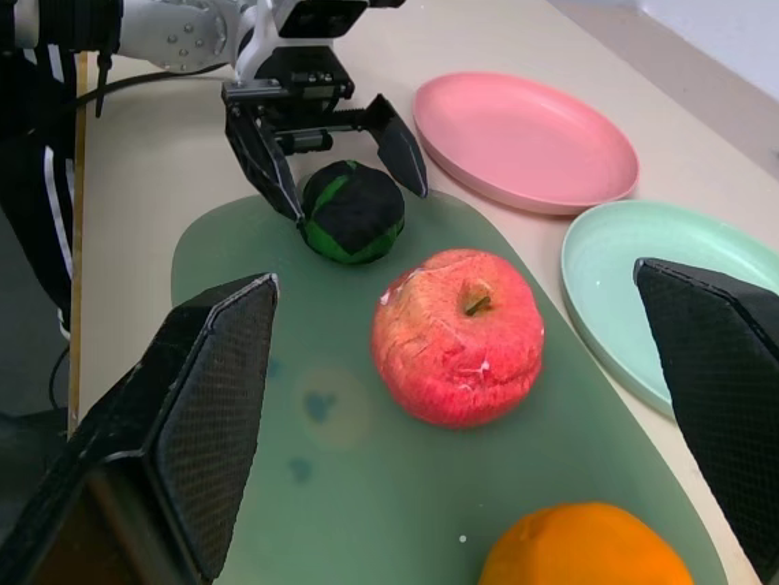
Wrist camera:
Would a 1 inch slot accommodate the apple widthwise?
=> no
